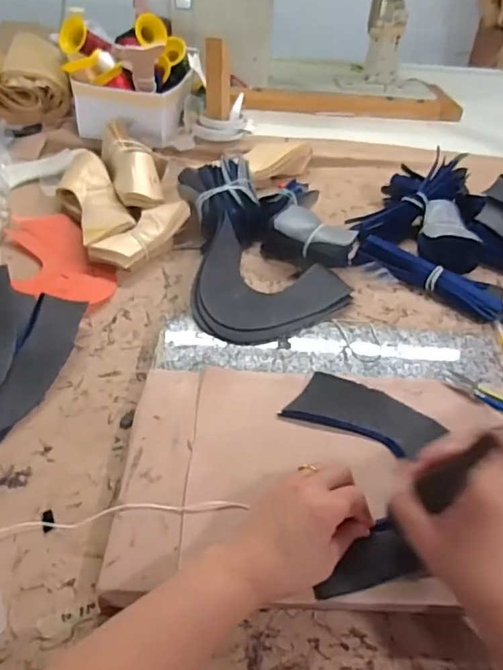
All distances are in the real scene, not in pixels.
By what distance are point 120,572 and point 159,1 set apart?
3.279ft

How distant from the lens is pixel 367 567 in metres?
0.442

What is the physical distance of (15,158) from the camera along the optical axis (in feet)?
2.753

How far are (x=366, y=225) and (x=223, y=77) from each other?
351 mm

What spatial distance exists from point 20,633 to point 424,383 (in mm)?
419

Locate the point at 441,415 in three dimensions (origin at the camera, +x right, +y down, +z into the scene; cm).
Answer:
(19.2, 7.9, 52.9)

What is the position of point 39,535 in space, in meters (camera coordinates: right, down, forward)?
(-0.177, 0.165, 0.460)

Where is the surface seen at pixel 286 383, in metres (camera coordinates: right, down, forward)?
(0.037, 0.049, 0.550)

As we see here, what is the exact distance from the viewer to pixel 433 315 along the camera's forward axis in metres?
0.663

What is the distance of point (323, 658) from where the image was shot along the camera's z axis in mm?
412

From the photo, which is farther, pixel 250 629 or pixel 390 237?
pixel 390 237

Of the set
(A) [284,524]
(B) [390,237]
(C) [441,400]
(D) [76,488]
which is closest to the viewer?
(A) [284,524]

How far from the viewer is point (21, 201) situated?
2.587ft

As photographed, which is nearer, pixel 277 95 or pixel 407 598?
pixel 407 598

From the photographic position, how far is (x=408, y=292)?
689mm

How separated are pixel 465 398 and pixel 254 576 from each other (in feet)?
0.970

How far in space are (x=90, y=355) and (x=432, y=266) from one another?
0.445 meters

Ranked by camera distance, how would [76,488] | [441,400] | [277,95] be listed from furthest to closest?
[277,95]
[441,400]
[76,488]

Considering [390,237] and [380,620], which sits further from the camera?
[390,237]

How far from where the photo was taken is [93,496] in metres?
0.484

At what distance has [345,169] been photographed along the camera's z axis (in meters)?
0.885

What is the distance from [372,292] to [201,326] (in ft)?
0.782

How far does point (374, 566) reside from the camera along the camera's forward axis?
0.442 meters
